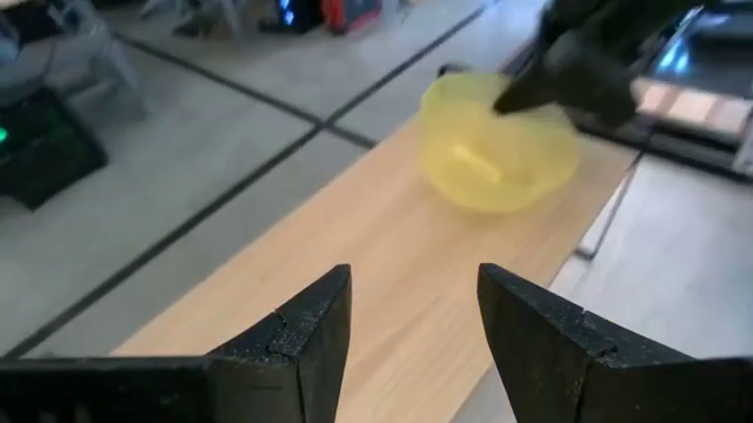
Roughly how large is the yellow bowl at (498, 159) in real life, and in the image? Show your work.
Actual span ≈ 12.5 cm
Edges: (421, 142), (577, 142)
Apparent span = 577 - 421 = 156 px
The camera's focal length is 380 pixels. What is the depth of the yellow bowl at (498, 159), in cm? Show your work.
Distance from the camera = focal length * actual span / apparent span = 380 * 12.5 / 156 = 30.4 cm
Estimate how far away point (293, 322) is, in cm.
7.0
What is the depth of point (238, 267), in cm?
29.1
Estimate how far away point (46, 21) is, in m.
2.228
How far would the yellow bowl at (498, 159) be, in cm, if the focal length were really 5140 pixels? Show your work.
Distance from the camera = focal length * actual span / apparent span = 5140 * 12.5 / 156 = 411.9 cm
